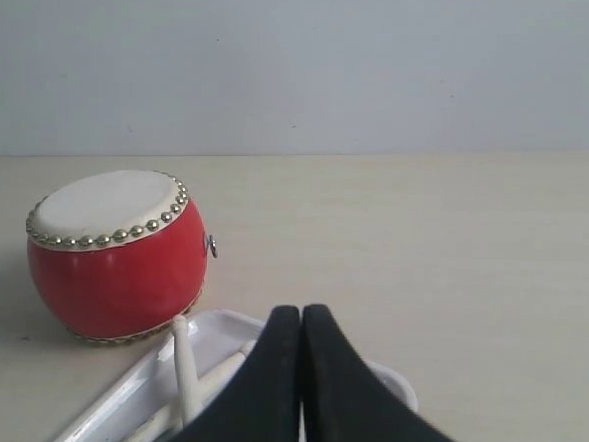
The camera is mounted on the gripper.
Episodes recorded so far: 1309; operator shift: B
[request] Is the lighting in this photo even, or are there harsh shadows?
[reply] Soft and fairly even
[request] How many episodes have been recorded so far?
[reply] 1309 episodes
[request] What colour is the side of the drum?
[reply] Red
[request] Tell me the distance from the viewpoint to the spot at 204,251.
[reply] 17 in
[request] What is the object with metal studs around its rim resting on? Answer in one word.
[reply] Table
